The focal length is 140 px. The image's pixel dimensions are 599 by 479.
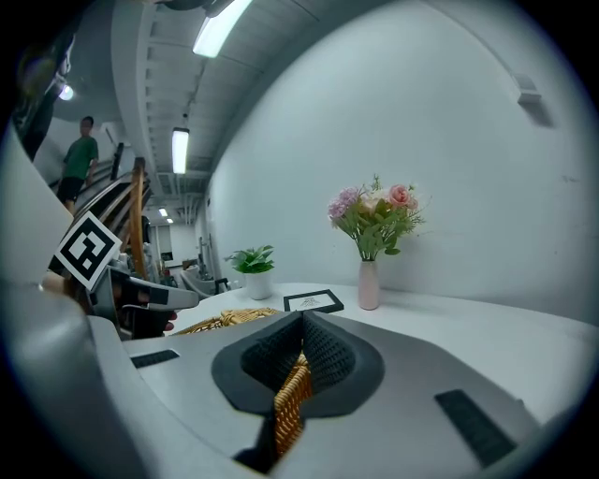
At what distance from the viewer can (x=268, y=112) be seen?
813 mm

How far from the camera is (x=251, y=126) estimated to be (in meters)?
1.027

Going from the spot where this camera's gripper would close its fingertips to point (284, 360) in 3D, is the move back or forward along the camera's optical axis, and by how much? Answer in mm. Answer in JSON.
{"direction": "back", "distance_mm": 29}

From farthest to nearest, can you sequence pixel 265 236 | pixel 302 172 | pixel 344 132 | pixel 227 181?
pixel 227 181 → pixel 265 236 → pixel 302 172 → pixel 344 132

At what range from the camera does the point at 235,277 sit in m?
1.628

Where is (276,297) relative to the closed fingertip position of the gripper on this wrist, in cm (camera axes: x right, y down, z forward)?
(-8.1, 14.0, 35.1)

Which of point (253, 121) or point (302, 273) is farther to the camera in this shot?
point (253, 121)

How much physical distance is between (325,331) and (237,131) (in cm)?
195.0

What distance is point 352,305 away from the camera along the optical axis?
14.35 inches

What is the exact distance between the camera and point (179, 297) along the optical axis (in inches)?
5.77

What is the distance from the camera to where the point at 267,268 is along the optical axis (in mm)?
421

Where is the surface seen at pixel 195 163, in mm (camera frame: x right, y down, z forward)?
(-2290, -1660, 2374)

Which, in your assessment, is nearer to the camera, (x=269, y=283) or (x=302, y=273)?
(x=269, y=283)

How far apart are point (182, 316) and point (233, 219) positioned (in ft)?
4.122

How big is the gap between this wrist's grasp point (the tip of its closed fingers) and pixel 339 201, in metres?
0.252

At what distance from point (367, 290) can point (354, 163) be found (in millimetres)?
412

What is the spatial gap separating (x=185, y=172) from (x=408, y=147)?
3531mm

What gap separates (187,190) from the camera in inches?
122.60

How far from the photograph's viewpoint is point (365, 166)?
0.417m

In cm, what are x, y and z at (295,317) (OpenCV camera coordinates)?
(-0.6, 5.9, 10.1)

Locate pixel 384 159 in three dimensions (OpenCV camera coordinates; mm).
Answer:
(253, -254, 370)

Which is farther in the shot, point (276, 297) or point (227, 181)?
point (227, 181)

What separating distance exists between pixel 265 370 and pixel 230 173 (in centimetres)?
181.0

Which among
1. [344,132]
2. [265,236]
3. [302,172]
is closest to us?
[344,132]

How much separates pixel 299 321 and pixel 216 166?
2775 mm

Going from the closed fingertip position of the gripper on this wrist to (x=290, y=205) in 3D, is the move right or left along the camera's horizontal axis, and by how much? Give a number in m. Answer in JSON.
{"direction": "left", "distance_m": 0.055}

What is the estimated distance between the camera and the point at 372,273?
12.69 inches
